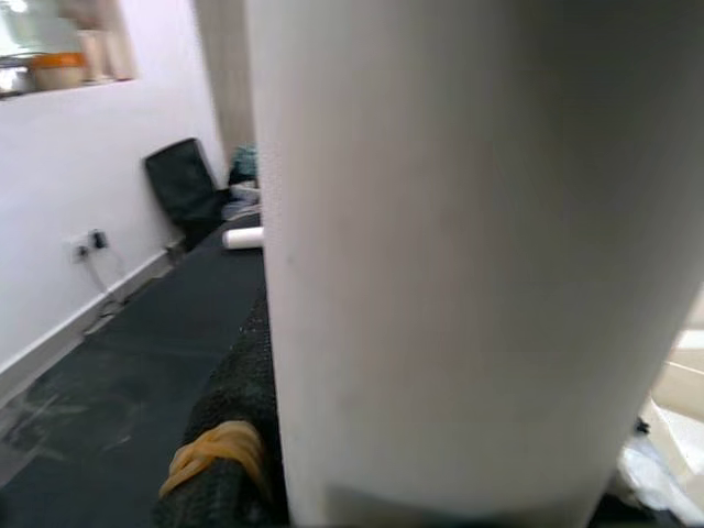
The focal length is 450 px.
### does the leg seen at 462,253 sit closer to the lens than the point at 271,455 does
Yes.

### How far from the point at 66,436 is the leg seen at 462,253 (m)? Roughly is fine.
0.40m.

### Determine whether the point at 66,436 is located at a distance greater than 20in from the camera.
No.

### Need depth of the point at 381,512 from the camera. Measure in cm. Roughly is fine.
6cm.

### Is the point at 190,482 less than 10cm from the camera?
Yes.

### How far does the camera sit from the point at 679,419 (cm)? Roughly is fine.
28cm.

